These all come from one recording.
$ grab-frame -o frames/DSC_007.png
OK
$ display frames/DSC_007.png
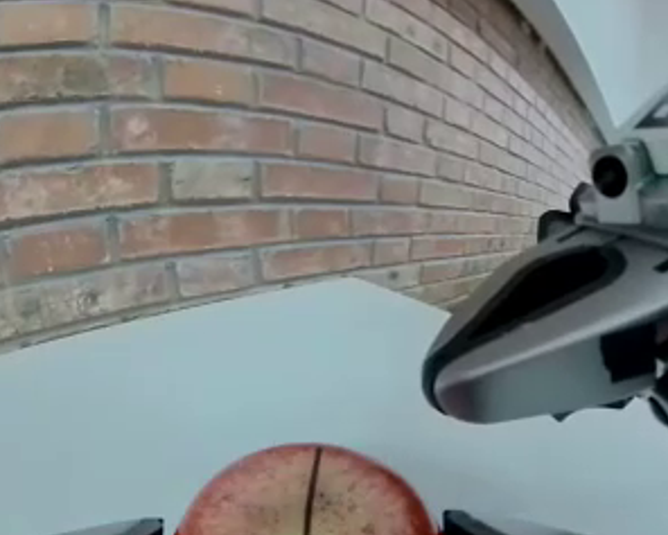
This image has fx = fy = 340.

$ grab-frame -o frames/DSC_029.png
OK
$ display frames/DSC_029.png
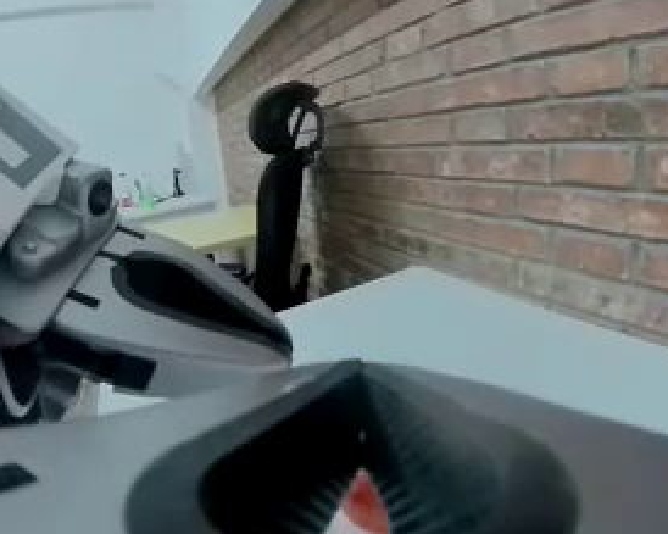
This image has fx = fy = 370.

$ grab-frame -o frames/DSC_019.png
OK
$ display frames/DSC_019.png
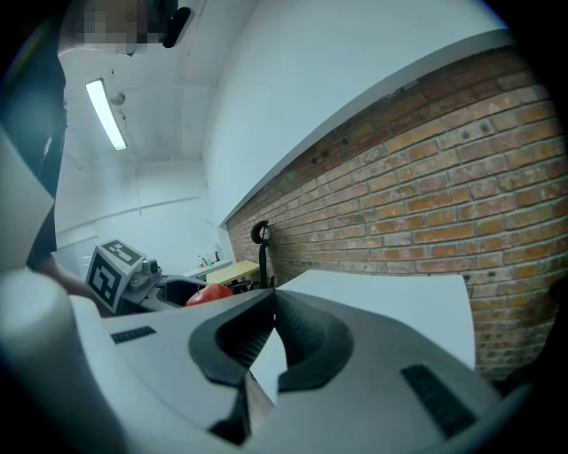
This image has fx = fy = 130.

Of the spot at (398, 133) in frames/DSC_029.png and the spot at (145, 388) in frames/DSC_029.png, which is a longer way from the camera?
The spot at (398, 133) in frames/DSC_029.png.
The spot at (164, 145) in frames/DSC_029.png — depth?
Approx. 82.5 inches.
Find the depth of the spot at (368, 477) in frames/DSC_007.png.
Approx. 3.3 inches.
